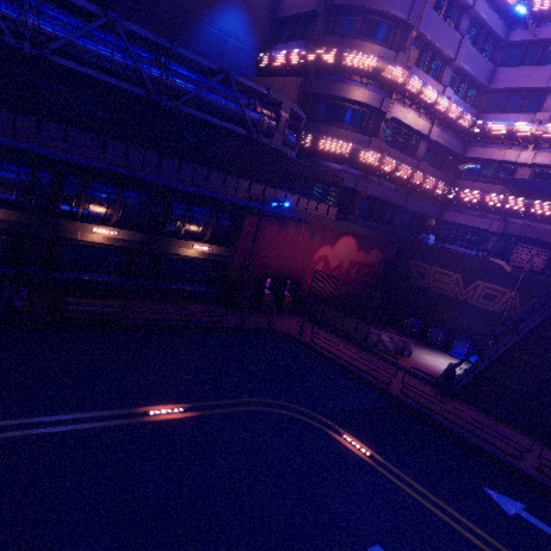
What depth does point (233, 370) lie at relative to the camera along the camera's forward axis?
16.1 metres

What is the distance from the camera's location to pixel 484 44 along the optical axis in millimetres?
33934

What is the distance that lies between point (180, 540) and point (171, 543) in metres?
0.18

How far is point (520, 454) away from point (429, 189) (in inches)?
888

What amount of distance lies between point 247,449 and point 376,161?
22228mm

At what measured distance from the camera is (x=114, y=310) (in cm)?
1713

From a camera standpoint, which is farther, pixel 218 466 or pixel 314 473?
pixel 314 473

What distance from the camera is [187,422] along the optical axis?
38.0 ft

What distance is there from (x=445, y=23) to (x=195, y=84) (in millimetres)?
18152

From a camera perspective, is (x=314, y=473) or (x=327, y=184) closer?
(x=314, y=473)

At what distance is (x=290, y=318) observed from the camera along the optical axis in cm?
2576

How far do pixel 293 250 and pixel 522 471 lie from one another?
1656cm

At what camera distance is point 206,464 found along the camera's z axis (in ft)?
32.7

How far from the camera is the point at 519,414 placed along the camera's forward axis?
722 inches

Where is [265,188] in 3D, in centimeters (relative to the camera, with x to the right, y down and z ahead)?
(-60, -448, 2480)

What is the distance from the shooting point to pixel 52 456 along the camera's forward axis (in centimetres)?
874

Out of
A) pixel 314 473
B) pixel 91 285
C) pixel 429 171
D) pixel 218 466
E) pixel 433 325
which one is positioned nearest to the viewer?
pixel 218 466

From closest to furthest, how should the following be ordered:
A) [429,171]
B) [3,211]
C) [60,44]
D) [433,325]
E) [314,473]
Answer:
1. [314,473]
2. [60,44]
3. [3,211]
4. [433,325]
5. [429,171]

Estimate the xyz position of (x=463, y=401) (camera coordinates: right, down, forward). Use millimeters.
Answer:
(8118, 5573, 19422)

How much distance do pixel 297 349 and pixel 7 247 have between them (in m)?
13.2

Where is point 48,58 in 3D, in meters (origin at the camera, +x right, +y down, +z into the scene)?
(-7.70, -7.20, 15.75)

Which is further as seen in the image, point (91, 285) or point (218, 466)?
point (91, 285)

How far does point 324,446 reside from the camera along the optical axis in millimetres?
12414
